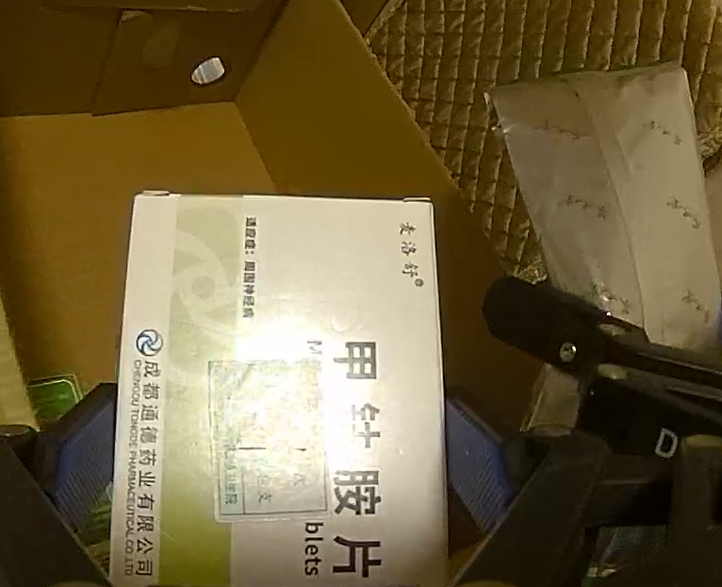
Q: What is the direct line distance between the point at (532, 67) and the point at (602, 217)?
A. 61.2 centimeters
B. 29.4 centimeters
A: A. 61.2 centimeters
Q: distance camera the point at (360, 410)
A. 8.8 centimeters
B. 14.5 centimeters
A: B. 14.5 centimeters
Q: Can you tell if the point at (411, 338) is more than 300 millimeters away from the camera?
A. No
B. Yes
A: A. No
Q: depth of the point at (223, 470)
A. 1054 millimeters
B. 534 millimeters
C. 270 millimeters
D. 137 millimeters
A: D. 137 millimeters
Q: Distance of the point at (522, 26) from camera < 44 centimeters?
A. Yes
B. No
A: B. No
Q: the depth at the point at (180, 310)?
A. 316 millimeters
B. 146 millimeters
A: B. 146 millimeters
